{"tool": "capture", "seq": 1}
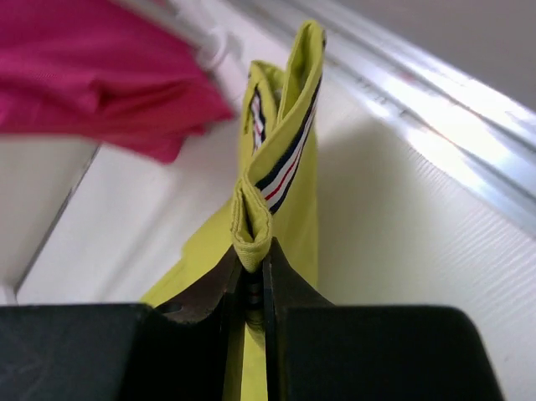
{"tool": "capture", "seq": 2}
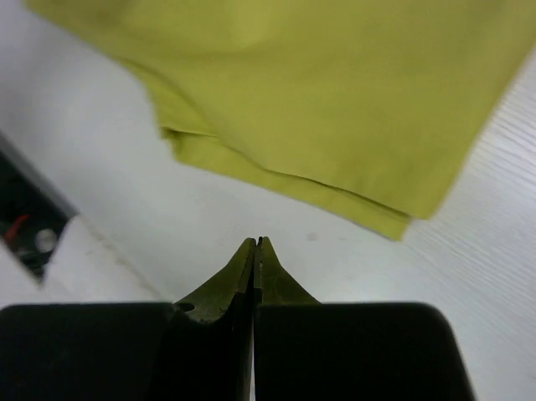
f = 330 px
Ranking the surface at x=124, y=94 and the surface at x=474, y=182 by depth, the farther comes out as the surface at x=124, y=94.
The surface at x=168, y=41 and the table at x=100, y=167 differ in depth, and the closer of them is the surface at x=168, y=41.
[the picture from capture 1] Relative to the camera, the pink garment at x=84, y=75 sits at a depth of 0.237 m.
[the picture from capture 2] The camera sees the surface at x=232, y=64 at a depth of 0.283 m.
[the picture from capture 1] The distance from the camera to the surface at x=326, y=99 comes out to 0.343 m.
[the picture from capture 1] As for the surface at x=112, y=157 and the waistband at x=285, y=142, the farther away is the surface at x=112, y=157.
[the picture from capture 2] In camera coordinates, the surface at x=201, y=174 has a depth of 0.322 m.
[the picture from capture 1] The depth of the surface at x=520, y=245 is 0.236 m.
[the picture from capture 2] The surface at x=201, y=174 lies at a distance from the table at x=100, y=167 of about 0.134 m.
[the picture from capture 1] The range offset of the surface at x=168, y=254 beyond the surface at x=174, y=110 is 0.128 m.
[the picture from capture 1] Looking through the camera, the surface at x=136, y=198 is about 0.514 m away.
